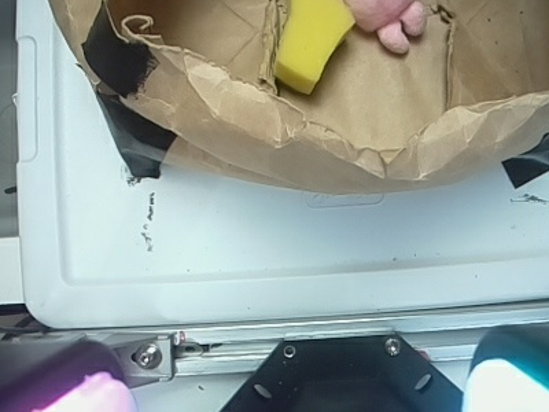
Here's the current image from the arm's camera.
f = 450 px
(1) depth of the surface at column 13, row 197
Solution: 12.0 in
(2) If you measured straight from the surface at column 450, row 103 to the surface at column 192, row 335 with a ruler, what would you get?
Solution: 8.2 in
(3) So how far away from us is the surface at column 321, row 4 in this picture?
Solution: 9.9 in
(4) How far into the scene is the surface at column 450, row 103, counting from the camera?
Solution: 10.3 in
(5) Find which of the surface at column 481, row 96 and the surface at column 177, row 84 lies farther from the camera.
Solution: the surface at column 481, row 96
